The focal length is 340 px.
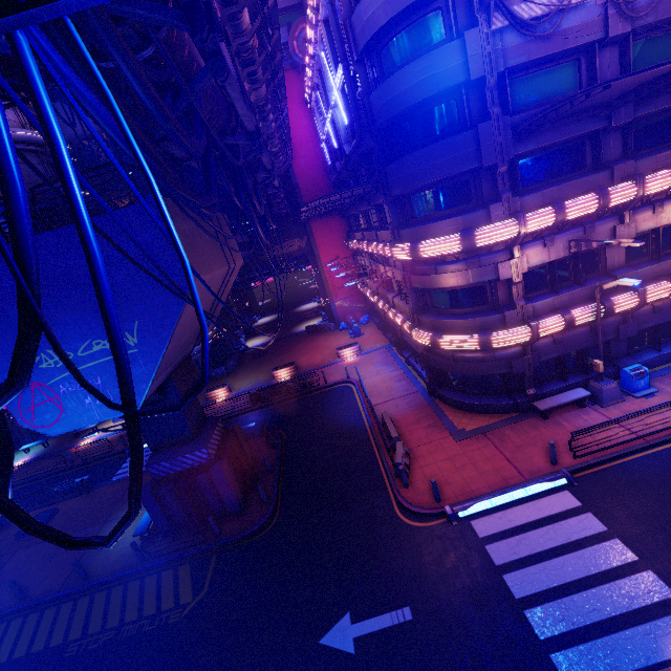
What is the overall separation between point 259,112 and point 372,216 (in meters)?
10.6

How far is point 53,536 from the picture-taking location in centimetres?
208

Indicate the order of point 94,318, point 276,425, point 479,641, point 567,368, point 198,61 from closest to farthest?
point 198,61 < point 479,641 < point 94,318 < point 567,368 < point 276,425

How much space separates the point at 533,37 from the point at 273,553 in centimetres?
2218

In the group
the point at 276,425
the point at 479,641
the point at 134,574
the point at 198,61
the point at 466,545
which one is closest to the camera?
the point at 198,61

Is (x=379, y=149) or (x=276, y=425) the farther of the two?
(x=276, y=425)

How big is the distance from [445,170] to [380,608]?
52.7 ft

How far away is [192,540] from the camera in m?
14.9

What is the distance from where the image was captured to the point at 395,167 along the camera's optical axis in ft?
50.3

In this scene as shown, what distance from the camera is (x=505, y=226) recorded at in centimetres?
1345

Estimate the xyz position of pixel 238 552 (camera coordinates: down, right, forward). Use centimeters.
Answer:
(917, -411, 1421)

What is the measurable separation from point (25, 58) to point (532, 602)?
1390 cm

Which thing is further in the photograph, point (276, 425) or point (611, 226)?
point (276, 425)

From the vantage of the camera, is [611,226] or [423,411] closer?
[611,226]

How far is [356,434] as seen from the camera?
1947 centimetres

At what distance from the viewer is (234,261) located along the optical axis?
17.4 meters

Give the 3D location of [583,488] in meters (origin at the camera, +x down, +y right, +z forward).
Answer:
(5.62, 9.13, 12.35)

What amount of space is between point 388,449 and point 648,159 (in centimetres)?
1678

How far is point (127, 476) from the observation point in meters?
22.2

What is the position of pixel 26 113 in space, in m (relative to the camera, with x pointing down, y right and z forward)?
(-1.20, -1.67, 1.81)

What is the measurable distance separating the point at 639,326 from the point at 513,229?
29.2ft

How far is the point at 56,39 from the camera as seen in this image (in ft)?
8.09

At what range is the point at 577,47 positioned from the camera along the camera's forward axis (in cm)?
1270
